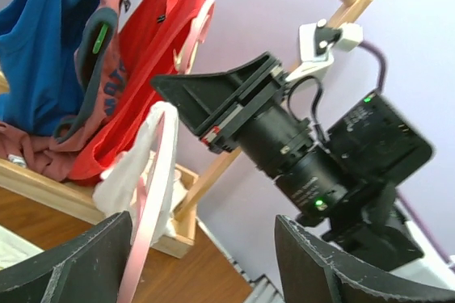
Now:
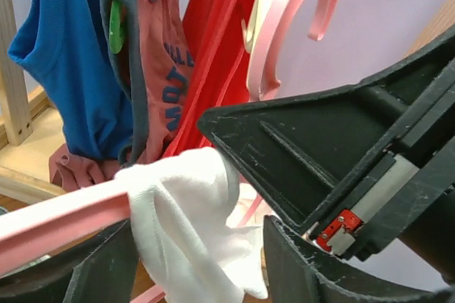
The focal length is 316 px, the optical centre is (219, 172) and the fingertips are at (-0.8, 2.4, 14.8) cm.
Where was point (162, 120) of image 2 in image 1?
[103, 106]
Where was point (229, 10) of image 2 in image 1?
[167, 42]
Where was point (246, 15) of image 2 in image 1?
[177, 48]
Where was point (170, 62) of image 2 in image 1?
[114, 65]
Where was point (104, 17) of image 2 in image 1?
[91, 30]
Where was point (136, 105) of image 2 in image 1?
[90, 91]
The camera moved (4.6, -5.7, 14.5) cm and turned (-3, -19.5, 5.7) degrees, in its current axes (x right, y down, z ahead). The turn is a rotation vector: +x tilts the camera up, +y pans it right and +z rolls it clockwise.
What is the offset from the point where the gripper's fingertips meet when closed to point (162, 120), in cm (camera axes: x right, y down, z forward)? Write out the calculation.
In image 1: (103, 106)
Lens distortion: small
Without the rotation = (103, 106) rotated by (3, 19.5, -5.7) degrees = (208, 99)
Disparity in x = 208 - 162 = 46 px
Pixels from centre = 208 - 219 = -11 px
Depth = (focal length * move right - pixels from centre * move ahead) / disparity = (316 * 4.6 - (-11) * 14.5) / 46 = (1453.6 - (-159.5)) / 46 = 1613.1 / 46 = 35.1 cm
Right of the camera = (x - centre x) * depth / focal length = (162 - 219) * 35.1 / 316 = -6.3 cm
Down from the camera = (y - centre y) * depth / focal length = (120 - 172) * 35.1 / 316 = -5.8 cm
Offset = (right, down, depth) - fingertips = (-6.3, -5.8, 35.1) - (-0.8, 2.4, 14.8) = (-5.5, -8.2, 20.3) cm
Would closing now pinch that exact spot? no
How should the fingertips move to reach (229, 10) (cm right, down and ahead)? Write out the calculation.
In image 1: (167, 42)
Lens distortion: small
Without the rotation = (167, 42) rotated by (3, 19.5, -5.7) degrees = (262, 23)
Disparity in x = 262 - 229 = 33 px
Pixels from centre = 262 - 219 = 43 px
Depth = (focal length * move right - pixels from centre * move ahead) / disparity = (316 * 4.6 - 43 * 14.5) / 33 = (1453.6 - 623.5) / 33 = 830.1 / 33 = 25.2 cm
Right of the camera = (x - centre x) * depth / focal length = (229 - 219) * 25.2 / 316 = 0.8 cm
Down from the camera = (y - centre y) * depth / focal length = (10 - 172) * 25.2 / 316 = -12.9 cm
Offset = (right, down, depth) - fingertips = (0.8, -12.9, 25.2) - (-0.8, 2.4, 14.8) = (1.6, -15.3, 10.4) cm
Would closing now pinch that exact spot? no
